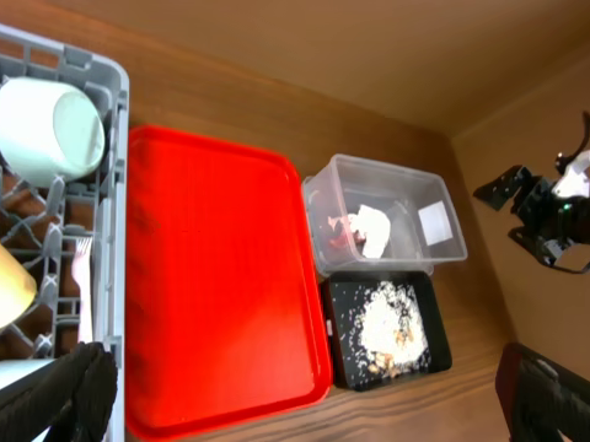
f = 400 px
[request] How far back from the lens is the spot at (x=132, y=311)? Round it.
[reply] Around 19 inches
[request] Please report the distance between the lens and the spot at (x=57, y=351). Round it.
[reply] Around 16 inches
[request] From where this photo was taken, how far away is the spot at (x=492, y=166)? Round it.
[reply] Around 40 inches
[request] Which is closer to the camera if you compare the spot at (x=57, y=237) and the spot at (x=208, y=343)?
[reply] The spot at (x=57, y=237)
